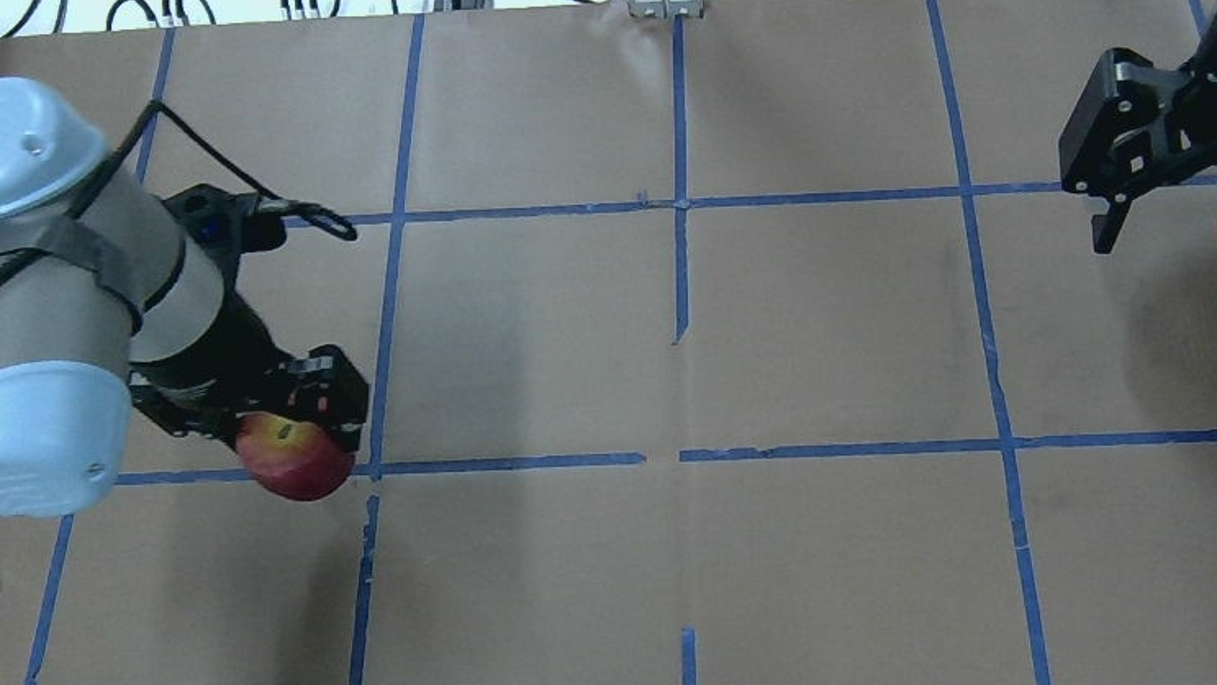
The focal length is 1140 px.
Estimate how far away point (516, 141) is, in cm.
102.6
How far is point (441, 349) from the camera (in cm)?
93.8
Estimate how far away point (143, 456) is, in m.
0.909
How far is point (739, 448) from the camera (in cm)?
88.4
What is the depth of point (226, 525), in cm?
87.8
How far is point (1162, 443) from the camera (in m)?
0.864
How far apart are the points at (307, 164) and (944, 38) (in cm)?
58.7
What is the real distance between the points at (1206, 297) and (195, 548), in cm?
81.4
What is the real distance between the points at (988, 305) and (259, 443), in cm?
56.8
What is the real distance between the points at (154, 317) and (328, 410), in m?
0.161
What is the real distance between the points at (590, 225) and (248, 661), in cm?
44.9
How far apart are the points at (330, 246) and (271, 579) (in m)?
0.298
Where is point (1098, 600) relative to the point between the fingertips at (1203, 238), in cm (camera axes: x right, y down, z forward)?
5.9, 20.2, 28.3
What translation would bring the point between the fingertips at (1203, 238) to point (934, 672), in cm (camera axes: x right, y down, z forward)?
-6.4, 25.1, 26.2
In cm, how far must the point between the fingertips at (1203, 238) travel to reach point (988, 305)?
38.3
